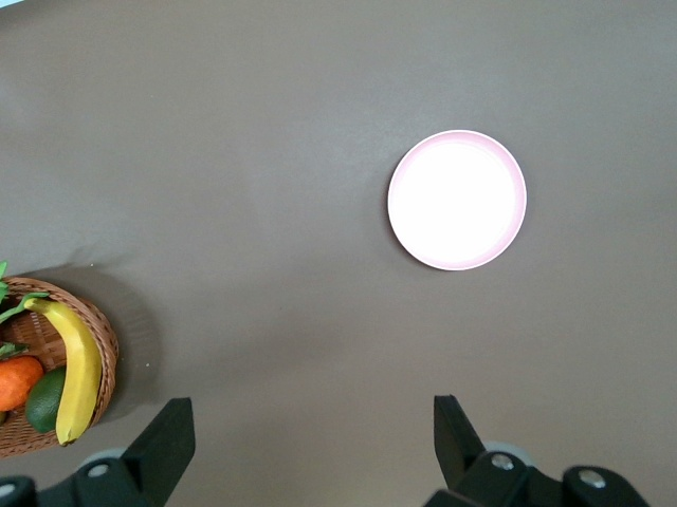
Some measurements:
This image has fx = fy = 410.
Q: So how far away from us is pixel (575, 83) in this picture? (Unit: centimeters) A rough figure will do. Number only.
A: 58
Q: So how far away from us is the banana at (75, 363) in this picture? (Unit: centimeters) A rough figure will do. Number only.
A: 55
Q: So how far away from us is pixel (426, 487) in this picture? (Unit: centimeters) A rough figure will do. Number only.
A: 65
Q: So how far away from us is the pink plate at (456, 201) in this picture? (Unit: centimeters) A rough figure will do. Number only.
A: 60
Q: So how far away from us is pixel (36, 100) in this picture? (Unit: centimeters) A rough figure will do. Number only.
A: 57
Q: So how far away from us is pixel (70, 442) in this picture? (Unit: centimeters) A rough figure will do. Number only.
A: 51
